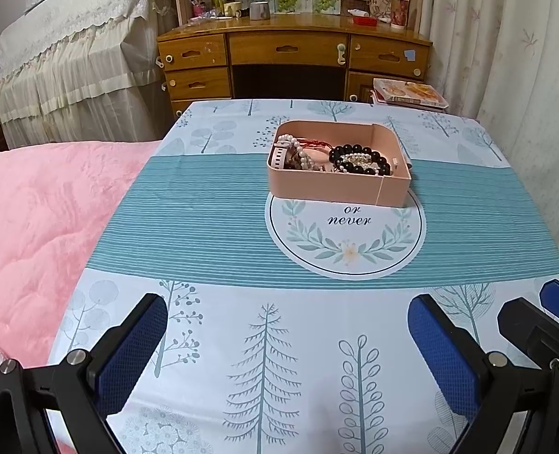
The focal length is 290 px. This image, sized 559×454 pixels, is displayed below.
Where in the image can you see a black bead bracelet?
(359, 161)

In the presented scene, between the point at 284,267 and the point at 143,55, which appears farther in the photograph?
the point at 143,55

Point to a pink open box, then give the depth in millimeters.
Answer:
(337, 184), 339 millimeters

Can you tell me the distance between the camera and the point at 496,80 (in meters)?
0.521

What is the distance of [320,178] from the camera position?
337 millimetres

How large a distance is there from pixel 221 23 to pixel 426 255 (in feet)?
4.363

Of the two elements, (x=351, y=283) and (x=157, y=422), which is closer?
(x=157, y=422)

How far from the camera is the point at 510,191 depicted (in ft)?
1.195

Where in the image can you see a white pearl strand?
[292,142]

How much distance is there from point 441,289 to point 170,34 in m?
1.367

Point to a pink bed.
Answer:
[7, 235]

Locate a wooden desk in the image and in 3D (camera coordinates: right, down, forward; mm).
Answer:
(291,54), at (47, -705, 1017)

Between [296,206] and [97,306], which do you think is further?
[296,206]

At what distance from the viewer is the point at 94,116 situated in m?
1.212

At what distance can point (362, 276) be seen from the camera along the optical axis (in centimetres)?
28.8

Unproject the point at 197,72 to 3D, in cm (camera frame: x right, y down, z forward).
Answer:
(-37.3, -69.4, 112.0)

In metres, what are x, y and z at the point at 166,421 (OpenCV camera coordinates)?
(-0.100, 0.173, 0.196)

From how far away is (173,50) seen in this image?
1039 millimetres

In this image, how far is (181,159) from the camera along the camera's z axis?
1.455ft

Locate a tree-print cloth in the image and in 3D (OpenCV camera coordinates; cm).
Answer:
(268, 366), at (-1.0, 12.4, 23.3)

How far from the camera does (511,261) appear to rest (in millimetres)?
280

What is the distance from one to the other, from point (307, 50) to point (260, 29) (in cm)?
21.2

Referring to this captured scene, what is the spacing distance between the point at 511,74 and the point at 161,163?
32.58 inches
